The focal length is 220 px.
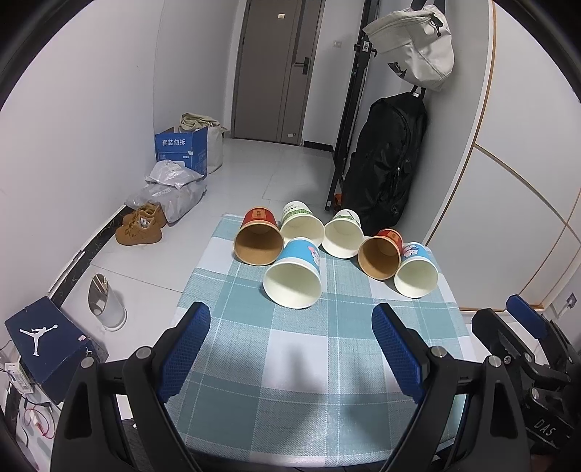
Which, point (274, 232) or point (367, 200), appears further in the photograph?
point (367, 200)

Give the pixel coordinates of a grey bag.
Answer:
[414,47]

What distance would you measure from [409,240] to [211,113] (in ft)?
7.14

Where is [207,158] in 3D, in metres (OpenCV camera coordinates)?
(-0.597, -0.648, 1.467)

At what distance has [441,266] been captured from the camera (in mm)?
558

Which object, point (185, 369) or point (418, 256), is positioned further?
point (418, 256)

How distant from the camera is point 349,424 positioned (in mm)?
171

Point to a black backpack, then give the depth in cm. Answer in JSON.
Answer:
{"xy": [385, 167], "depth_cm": 54.3}

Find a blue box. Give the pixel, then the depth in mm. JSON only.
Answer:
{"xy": [182, 149], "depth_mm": 1167}

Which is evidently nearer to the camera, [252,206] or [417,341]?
[417,341]

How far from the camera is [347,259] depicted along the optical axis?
0.38 meters

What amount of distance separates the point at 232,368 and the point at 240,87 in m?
2.77

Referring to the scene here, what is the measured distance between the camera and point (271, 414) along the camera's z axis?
0.574 ft

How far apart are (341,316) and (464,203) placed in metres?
0.44

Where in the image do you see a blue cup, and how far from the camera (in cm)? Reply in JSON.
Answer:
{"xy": [294, 276], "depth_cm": 27.1}

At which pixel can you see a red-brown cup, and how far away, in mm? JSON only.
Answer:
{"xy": [259, 241], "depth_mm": 358}

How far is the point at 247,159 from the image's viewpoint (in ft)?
6.32

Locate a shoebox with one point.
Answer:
(44, 341)

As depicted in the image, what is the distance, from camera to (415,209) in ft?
1.86

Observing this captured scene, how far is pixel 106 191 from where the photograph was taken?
81.7 cm

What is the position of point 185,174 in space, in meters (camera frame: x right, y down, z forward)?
(-0.610, -0.426, 1.159)

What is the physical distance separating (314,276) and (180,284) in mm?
704

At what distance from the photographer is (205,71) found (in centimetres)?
142.7
